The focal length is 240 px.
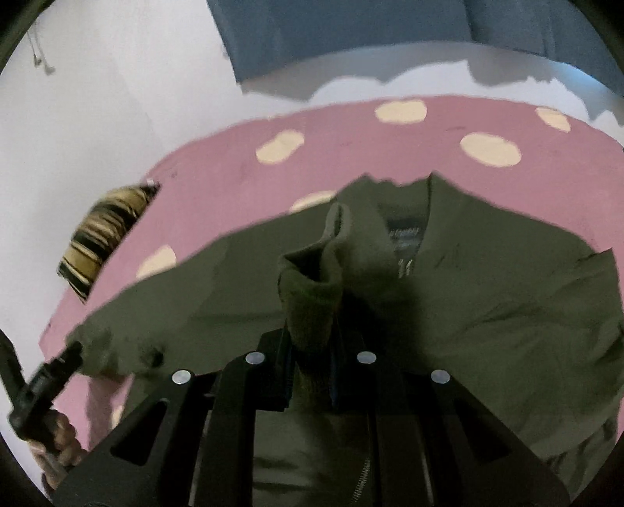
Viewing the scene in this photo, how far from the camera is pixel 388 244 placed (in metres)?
0.23

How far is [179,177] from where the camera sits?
1.772ft

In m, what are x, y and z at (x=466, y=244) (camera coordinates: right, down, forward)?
(0.144, -0.006, 0.192)

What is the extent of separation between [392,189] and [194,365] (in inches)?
11.62

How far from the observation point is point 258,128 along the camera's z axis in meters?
0.53

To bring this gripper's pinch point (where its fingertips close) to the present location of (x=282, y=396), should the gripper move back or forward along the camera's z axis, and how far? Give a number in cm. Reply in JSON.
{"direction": "back", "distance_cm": 6.3}

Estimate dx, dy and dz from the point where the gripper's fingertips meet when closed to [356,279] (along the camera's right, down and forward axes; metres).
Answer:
(0.038, -0.011, 0.084)

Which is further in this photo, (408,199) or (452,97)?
(452,97)

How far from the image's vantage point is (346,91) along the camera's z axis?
0.59 m

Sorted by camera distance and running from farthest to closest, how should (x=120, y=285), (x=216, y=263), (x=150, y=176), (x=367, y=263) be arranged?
1. (x=150, y=176)
2. (x=120, y=285)
3. (x=216, y=263)
4. (x=367, y=263)

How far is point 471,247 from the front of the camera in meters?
0.19

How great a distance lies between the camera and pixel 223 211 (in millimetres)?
363

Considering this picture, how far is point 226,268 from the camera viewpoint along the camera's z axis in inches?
10.64

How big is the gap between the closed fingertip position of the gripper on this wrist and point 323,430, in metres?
0.10

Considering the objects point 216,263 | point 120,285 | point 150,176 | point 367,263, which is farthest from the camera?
point 150,176

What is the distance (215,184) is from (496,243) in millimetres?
456

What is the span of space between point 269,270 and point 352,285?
0.294 ft

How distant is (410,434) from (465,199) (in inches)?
9.41

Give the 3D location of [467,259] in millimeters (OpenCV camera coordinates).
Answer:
(140, 7, 184)

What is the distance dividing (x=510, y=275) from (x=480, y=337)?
0.07 meters

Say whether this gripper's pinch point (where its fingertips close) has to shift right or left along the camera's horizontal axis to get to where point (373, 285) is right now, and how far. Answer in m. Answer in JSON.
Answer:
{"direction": "right", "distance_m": 0.052}

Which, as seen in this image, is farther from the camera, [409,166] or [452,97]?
[452,97]

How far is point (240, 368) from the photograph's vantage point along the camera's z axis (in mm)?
73

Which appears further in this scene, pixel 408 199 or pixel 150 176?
pixel 150 176

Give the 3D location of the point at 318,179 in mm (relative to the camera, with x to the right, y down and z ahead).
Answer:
(8, -103, 335)

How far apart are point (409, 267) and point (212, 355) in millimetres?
204

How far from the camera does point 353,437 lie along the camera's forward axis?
0.13 m
